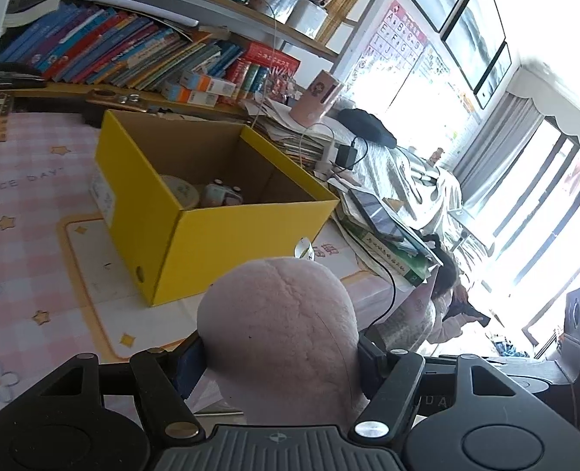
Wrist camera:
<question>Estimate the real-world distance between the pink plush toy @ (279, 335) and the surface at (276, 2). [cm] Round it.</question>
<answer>Just about 83 cm.</answer>
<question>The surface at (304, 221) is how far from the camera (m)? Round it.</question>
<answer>Close to 0.39 m.</answer>
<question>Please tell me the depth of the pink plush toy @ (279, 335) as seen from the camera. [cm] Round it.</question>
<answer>Close to 11 cm.</answer>
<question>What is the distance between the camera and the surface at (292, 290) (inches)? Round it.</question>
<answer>Approximately 5 in.</answer>
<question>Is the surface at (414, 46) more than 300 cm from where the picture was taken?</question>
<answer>no</answer>
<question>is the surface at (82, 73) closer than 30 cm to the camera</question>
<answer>no</answer>
